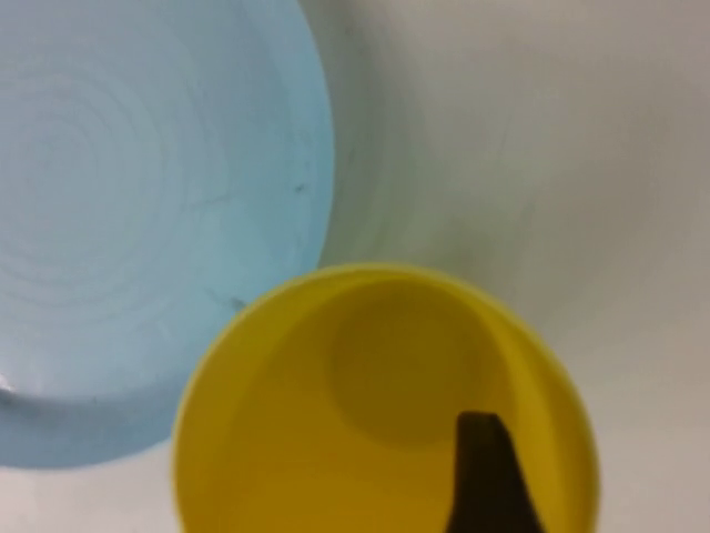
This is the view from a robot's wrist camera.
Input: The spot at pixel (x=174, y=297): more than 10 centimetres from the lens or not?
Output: yes
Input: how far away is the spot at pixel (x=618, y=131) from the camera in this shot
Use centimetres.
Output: In camera coordinates, the spot at pixel (x=618, y=131) has a depth of 19.4 centimetres.
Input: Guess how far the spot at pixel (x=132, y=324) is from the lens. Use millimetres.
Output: In camera coordinates, the spot at pixel (x=132, y=324) has a depth of 220 millimetres.
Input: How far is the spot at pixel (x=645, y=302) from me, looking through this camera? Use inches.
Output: The distance between the lens and the spot at pixel (x=645, y=302) is 7.7 inches.
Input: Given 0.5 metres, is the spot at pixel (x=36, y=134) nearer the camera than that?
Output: yes
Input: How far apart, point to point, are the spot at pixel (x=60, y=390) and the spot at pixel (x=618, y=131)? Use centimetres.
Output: The distance from the spot at pixel (x=60, y=390) to the spot at pixel (x=618, y=131) is 19.4 centimetres.
